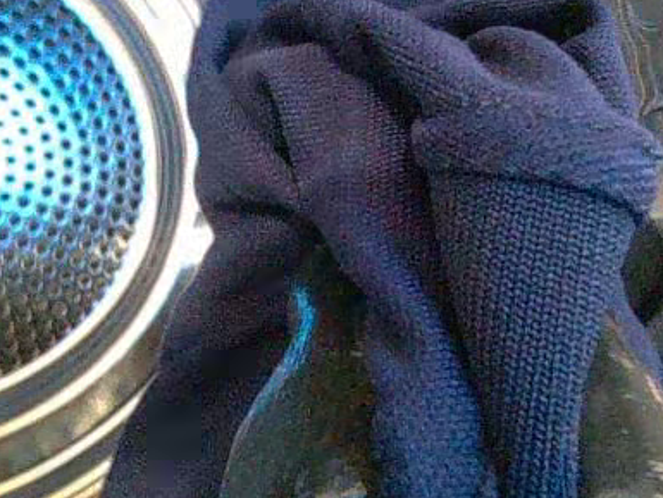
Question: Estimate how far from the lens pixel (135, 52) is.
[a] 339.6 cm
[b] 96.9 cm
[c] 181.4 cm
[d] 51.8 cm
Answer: d

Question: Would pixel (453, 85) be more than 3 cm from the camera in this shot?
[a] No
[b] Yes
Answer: b

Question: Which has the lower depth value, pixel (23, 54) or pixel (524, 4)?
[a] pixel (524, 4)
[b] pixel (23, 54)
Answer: a

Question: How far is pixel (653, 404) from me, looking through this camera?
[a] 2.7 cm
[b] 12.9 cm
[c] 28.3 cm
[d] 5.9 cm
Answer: d

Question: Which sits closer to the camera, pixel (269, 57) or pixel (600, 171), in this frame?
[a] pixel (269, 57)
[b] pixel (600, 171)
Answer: b

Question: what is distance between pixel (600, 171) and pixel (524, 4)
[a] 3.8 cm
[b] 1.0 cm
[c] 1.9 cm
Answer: a

